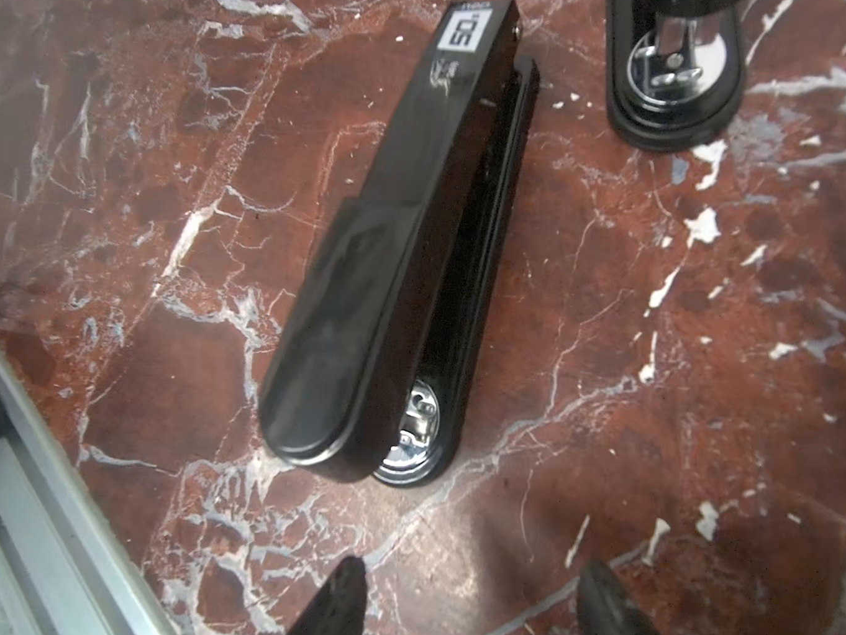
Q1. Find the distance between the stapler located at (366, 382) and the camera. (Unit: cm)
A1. 9.3 centimetres.

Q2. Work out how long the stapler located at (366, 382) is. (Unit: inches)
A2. 5.6 inches.

